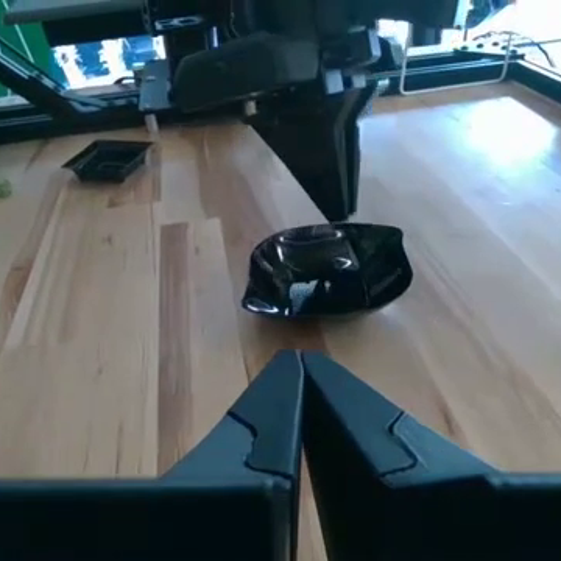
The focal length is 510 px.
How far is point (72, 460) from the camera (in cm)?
21.9
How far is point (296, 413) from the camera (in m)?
0.07
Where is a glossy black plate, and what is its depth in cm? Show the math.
Location: (329, 270)
Edges: (249, 275), (408, 265)
Apparent span = sqrt((408 - 249)^2 + (275 - 265)^2) = 159 px
Real span ≈ 8.5 cm
Depth = focal length * real span / apparent span = 510 * 8.5 / 159 = 27.3 cm
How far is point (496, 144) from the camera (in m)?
0.45
